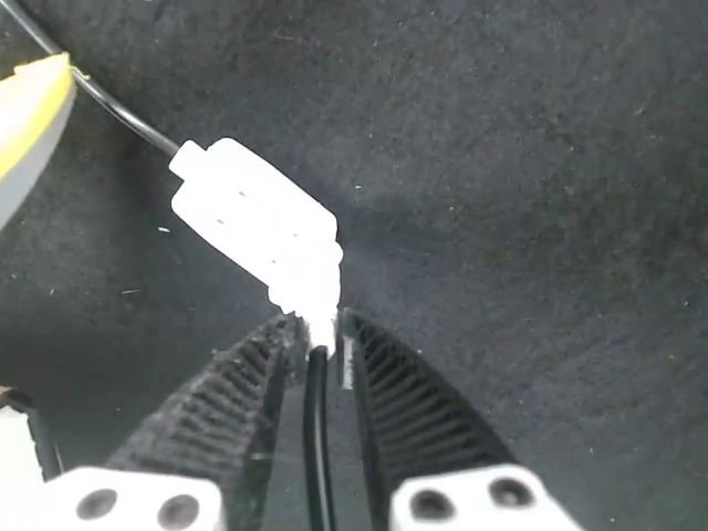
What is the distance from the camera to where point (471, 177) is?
0.167m

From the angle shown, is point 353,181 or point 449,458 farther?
point 353,181

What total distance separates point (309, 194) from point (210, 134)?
0.037 metres

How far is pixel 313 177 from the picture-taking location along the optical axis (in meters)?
0.169

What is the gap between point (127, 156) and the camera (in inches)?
6.65

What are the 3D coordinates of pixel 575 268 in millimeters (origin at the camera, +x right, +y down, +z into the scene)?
(81, 3, 178)

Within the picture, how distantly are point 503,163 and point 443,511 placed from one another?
0.392 feet

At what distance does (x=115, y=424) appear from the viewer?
0.724ft

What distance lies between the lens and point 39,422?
0.221 meters

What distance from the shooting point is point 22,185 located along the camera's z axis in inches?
4.72

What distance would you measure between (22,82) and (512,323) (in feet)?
0.559

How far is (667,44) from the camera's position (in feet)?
0.484

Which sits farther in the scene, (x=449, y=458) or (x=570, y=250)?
(x=570, y=250)

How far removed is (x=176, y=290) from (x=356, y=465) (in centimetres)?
11.0

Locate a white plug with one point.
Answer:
[318,301]

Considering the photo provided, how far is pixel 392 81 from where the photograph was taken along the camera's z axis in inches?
6.11

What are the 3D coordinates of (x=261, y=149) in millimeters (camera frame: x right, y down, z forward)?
(-29, -36, 166)

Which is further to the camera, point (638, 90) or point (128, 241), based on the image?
point (128, 241)
